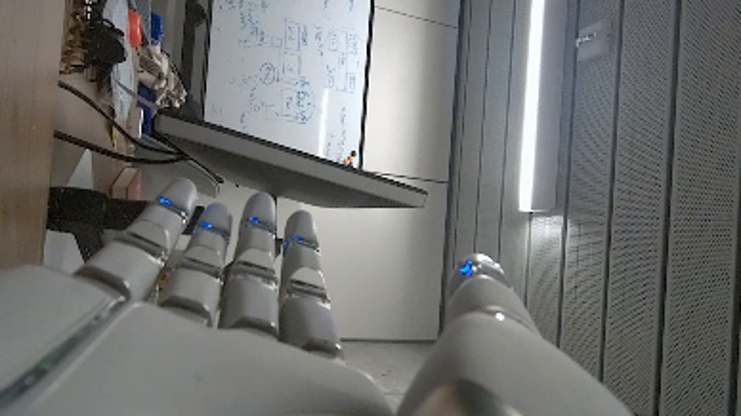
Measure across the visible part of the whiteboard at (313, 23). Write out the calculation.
Actual span ~ 76.1 cm
Opposite edges: (210, 16), (370, 28)
Apparent span = sqrt((370 - 210)**2 + (28 - 16)**2) = 160 px
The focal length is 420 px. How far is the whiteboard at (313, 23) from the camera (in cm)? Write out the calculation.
Depth = focal length * actual span / apparent span = 420 * 76.1 / 160 = 199.8 cm
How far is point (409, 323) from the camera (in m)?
2.437
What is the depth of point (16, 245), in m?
0.352
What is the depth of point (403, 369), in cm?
192.0
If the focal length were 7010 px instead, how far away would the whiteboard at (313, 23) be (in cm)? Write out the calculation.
Depth = focal length * actual span / apparent span = 7010 * 76.1 / 160 = 3334.1 cm
